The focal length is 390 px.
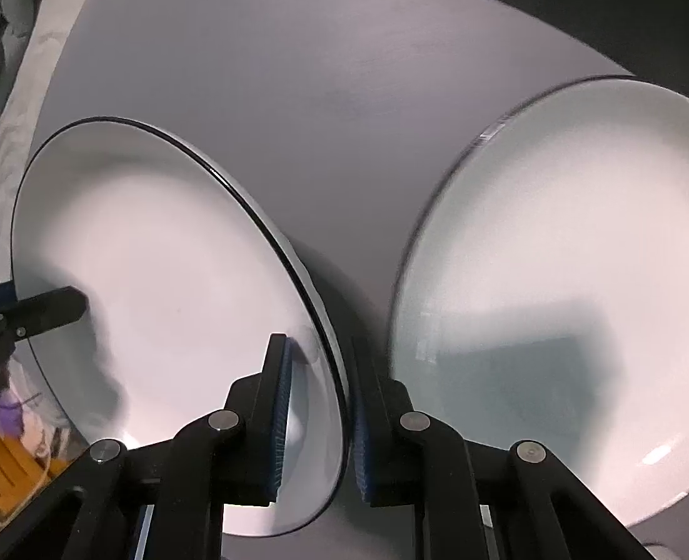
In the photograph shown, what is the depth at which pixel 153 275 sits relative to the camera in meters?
0.136

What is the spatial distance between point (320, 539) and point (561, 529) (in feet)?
0.638

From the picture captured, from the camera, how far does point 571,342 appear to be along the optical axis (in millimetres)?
128

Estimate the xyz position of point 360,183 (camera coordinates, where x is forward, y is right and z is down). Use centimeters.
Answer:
(15.6, 0.7, -4.0)

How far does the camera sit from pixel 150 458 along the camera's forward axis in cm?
6.9

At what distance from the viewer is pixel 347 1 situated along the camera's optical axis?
14.0cm

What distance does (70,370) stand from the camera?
153mm

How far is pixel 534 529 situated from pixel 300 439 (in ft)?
0.292

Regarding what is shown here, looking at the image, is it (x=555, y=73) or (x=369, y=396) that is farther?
(x=555, y=73)

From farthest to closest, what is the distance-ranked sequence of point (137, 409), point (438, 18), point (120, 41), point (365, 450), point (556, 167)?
point (120, 41) > point (137, 409) > point (438, 18) > point (556, 167) > point (365, 450)

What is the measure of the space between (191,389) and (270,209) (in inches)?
3.39

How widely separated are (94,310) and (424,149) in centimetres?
16.3

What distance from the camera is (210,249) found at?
122 mm

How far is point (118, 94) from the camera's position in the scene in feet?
0.598

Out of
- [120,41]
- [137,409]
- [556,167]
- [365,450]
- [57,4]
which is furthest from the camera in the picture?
[57,4]

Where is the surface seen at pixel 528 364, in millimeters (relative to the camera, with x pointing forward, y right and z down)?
(133, 70, 33)

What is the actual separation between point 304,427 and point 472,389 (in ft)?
0.203

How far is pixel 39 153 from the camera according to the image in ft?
0.352

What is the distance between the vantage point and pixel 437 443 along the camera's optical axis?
0.073 metres

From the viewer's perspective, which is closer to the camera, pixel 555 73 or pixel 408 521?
pixel 555 73

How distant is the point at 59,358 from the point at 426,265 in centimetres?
17.6

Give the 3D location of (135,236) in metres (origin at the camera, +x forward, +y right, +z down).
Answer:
(0.134, -0.081, -0.016)

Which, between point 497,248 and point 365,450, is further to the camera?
point 497,248
